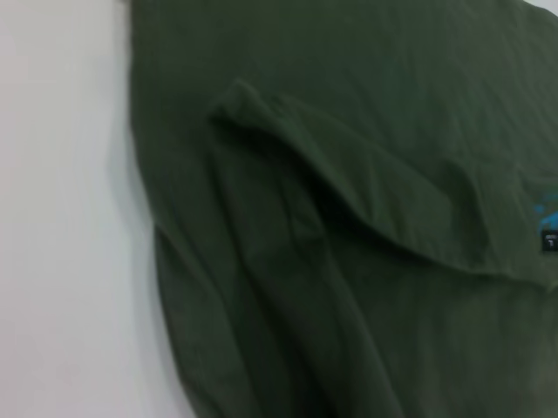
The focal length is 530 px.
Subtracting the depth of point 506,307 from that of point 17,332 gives -5 in.
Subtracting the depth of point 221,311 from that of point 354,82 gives 4 in.
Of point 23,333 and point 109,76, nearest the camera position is point 23,333.
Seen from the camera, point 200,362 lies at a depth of 8 in.
